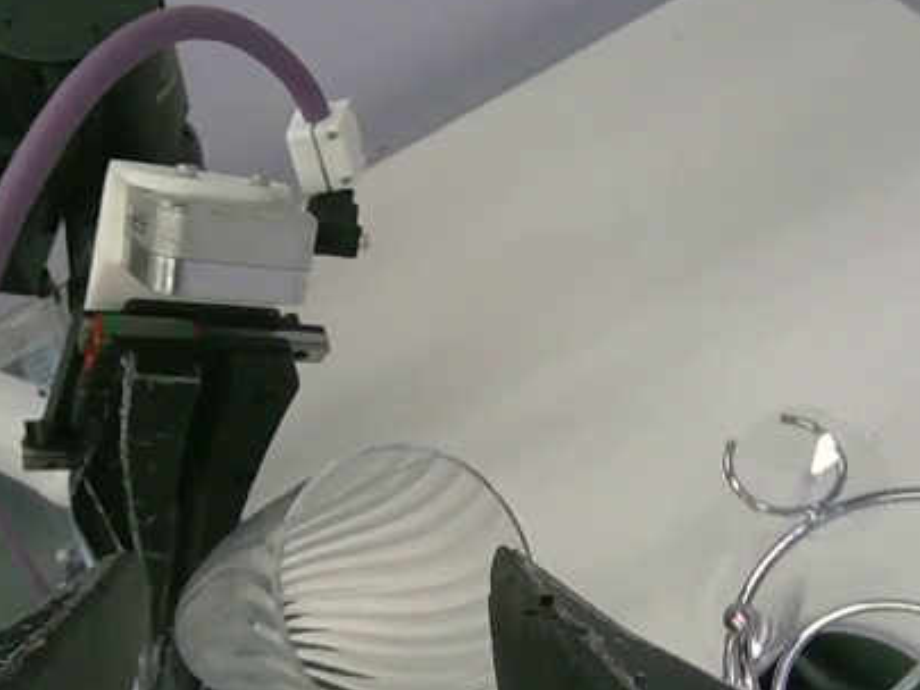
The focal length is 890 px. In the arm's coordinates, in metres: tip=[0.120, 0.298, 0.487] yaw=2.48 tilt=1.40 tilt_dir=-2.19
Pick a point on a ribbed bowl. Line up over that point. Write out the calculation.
Ribbed bowl: pixel (391, 657)
Going straight down, the gripper lands at: (363, 637)
Error right in the picture ≈ 0.005 m
Error up in the picture ≈ -0.004 m
Picture right, in the arm's axes = (cos(yaw), sin(yaw)) = (cos(2.48), sin(2.48)) = (-0.789, 0.614)
Picture up, in the arm's axes = (-sin(yaw), cos(yaw)) = (-0.614, -0.789)
Move = error right · picture right + error up · picture up = 0.005 · (-0.789, 0.614) + (-0.004) · (-0.614, -0.789) = (-0.001, 0.006) m
Target = tip + move = (0.120, 0.298) + (-0.001, 0.006) = (0.119, 0.304) m
Length of the move = √((-0.001)² + 0.006²) = 0.006 m
Lined up before the move (within 0.02 m)? 0.006 < 0.02, so yes
